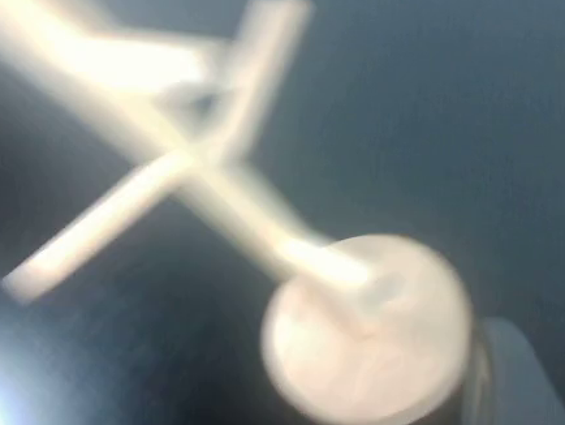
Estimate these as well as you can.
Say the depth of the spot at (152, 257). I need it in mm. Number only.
515

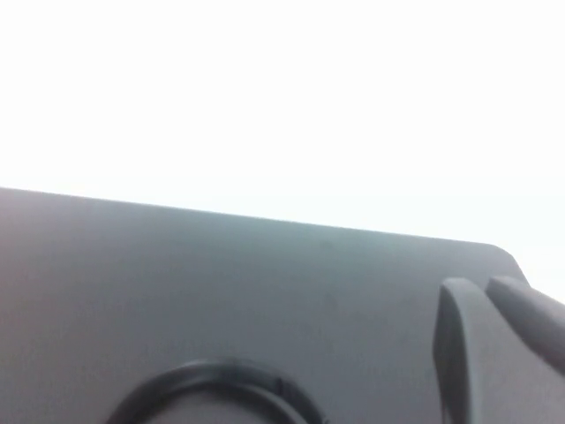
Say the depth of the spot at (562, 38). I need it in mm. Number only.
455

